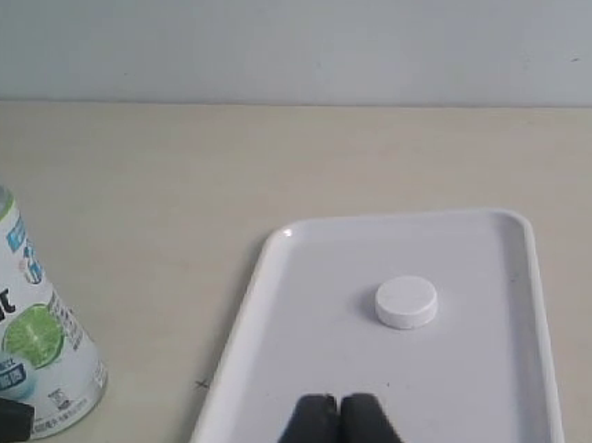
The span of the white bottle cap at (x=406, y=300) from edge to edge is 3.9 cm.
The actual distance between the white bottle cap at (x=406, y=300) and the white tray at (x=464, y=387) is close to 7.2 cm.
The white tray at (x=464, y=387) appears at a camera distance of 38.8 cm.
